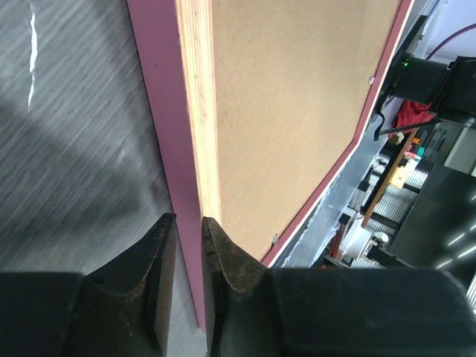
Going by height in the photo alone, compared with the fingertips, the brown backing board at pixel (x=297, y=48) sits higher.
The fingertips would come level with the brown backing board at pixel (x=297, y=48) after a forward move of 4.3 inches.
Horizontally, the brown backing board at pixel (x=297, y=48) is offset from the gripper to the right.
